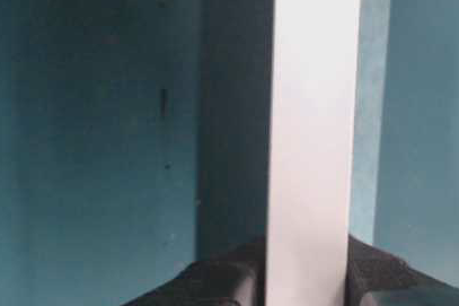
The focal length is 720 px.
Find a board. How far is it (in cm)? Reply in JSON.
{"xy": [312, 180], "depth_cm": 12.6}
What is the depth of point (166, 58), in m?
0.168
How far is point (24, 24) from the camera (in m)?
0.166
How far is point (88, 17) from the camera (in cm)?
16.6
